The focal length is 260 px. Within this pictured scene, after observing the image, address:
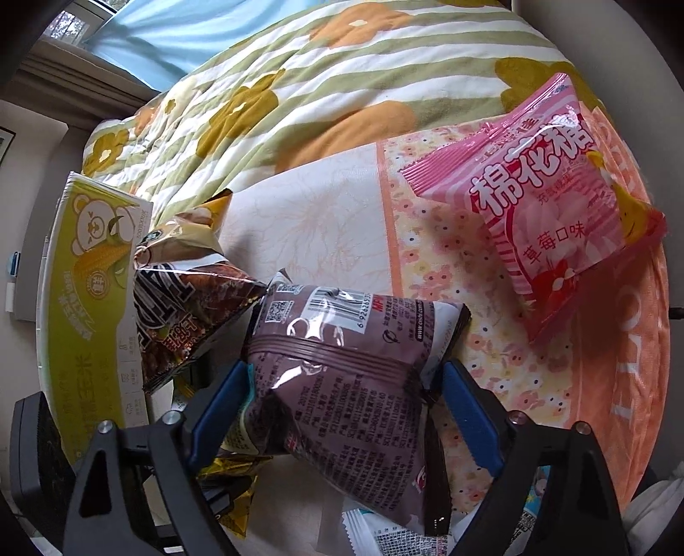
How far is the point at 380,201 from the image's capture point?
14.8 centimetres

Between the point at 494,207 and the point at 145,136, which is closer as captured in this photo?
the point at 494,207

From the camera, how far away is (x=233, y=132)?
0.45 m

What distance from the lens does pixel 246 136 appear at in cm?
43.2

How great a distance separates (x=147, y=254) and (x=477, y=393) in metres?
0.17

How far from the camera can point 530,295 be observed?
0.09m

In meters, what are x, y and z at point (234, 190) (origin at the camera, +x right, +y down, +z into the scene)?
(-0.179, -0.169, 0.388)

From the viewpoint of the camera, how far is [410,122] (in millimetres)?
328

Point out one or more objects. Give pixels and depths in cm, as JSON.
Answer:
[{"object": "purple snack packet", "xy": [346, 385], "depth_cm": 9.4}, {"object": "pink marshmallow bag", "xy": [552, 188], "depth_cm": 6.6}, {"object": "floral cloth", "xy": [428, 205], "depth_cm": 13.8}]

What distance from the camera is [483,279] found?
0.12 meters

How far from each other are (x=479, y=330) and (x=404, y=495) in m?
0.09

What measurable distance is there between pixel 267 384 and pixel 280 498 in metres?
0.13

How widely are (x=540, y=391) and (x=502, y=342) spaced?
1.50 inches

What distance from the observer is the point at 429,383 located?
0.359 feet

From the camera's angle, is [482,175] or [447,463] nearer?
[482,175]

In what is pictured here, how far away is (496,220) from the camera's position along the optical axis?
8.4 centimetres

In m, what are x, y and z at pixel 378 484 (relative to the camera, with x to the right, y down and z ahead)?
(0.015, 0.080, 0.086)

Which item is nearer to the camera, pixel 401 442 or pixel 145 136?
pixel 401 442
